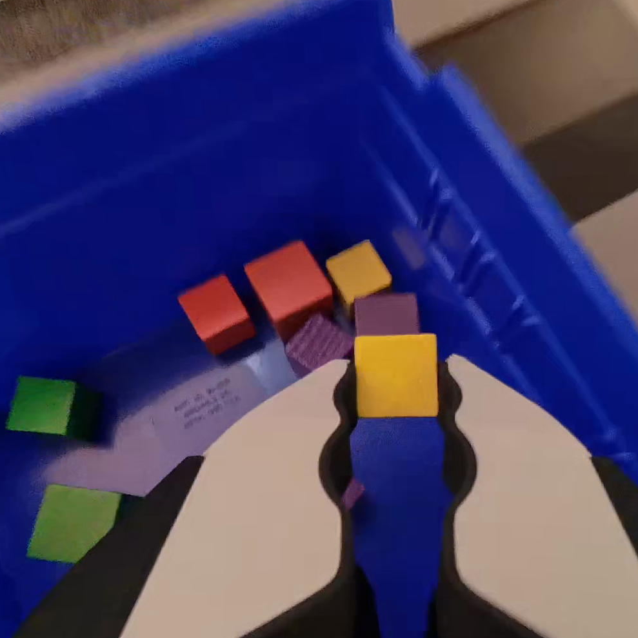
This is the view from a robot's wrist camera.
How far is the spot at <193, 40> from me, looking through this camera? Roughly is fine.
152 millimetres
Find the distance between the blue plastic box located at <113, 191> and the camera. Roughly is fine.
170 millimetres
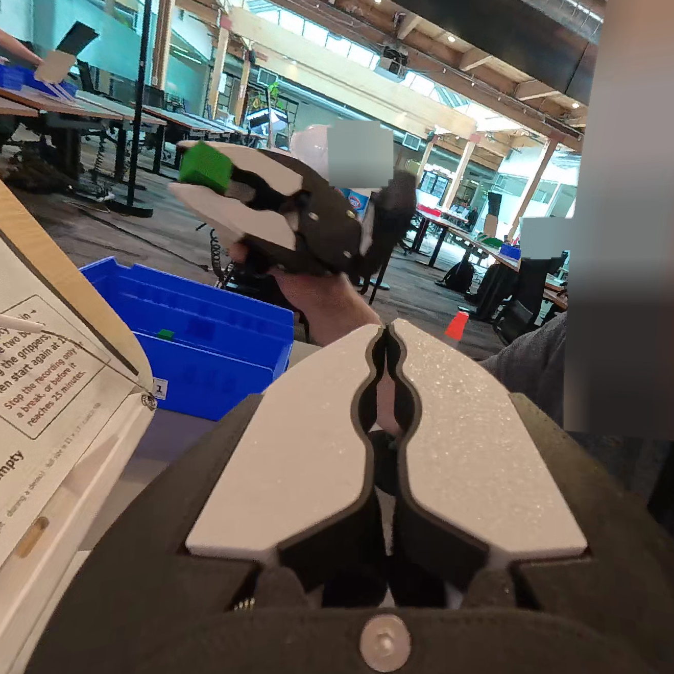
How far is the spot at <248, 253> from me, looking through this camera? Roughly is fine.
343 millimetres
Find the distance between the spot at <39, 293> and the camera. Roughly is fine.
268 millimetres
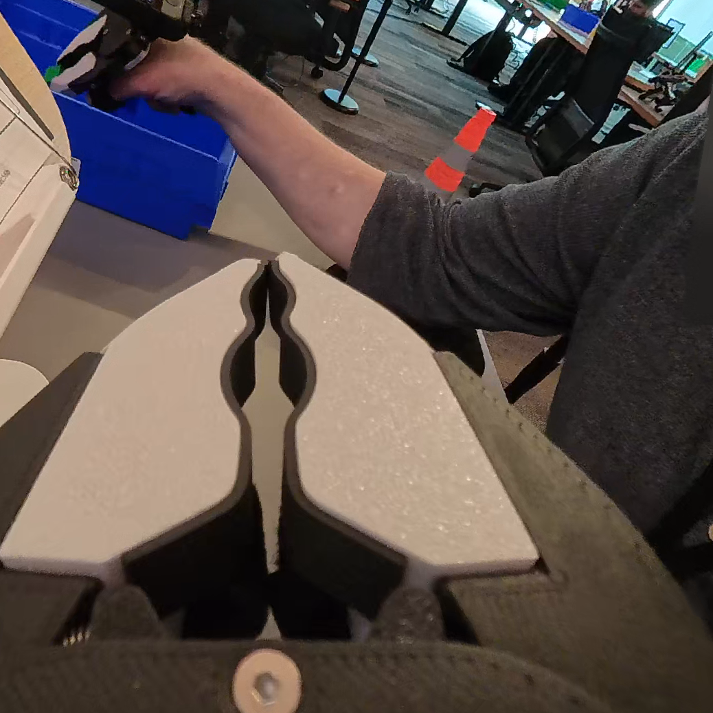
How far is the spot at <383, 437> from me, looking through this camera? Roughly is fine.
82 millimetres
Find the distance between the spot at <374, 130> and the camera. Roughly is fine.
3125 millimetres
